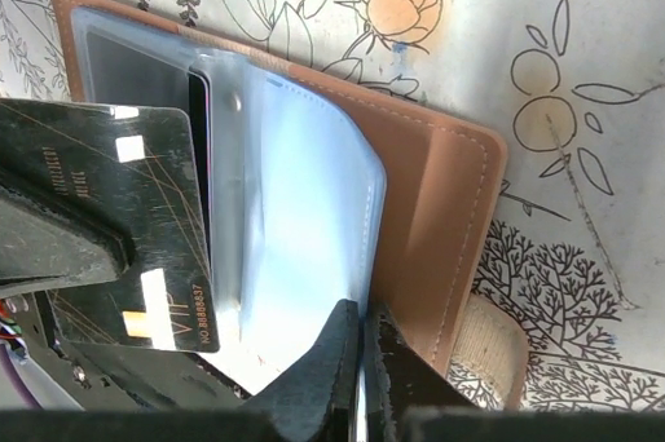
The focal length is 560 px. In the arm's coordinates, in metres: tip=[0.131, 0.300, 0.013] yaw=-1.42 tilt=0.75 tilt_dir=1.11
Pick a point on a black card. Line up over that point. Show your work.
Black card: at (108, 154)
Going straight down, the gripper lands at: (380, 300)
Offset right in the picture ≈ -0.065 m
Offset up in the picture ≈ 0.038 m
Picture right, in the arm's axes = (cos(yaw), sin(yaw)) = (cos(-1.42), sin(-1.42)) = (0.150, -0.989)
Picture up, in the arm's axes = (-sin(yaw), cos(yaw)) = (0.989, 0.150)
Move = offset right × picture right + offset up × picture up = -0.065 × (0.150, -0.989) + 0.038 × (0.989, 0.150) = (0.028, 0.070) m
Goal = tip + move = (0.131, 0.300) + (0.028, 0.070) = (0.159, 0.370) m
Length of the move = √(0.028² + 0.070²) = 0.075 m
Lined up to begin with (within 0.02 m)? 0.075 ≥ 0.02, so no
